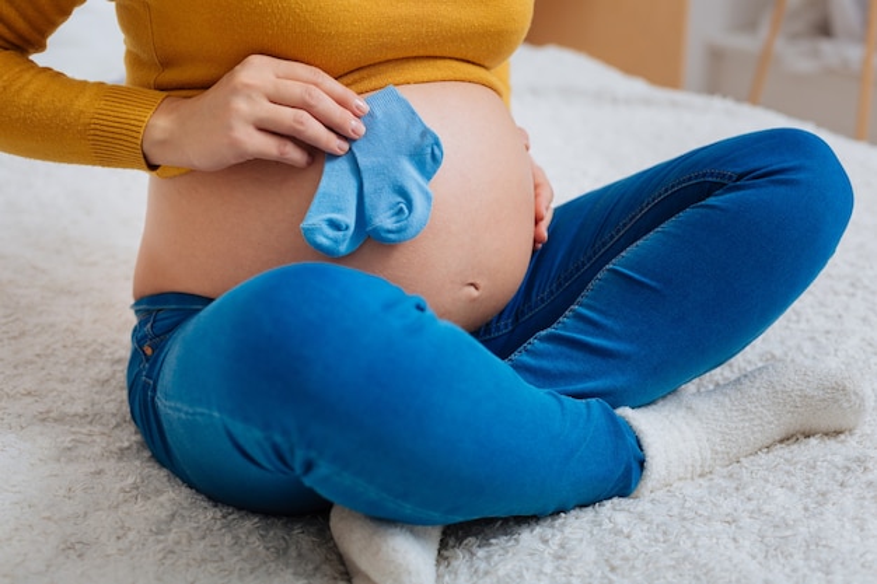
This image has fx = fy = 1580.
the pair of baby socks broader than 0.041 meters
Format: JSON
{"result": true}
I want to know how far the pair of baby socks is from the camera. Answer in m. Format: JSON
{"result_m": 1.30}
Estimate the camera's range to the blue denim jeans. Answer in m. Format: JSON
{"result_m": 1.18}
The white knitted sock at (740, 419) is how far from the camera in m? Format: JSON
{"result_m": 1.35}
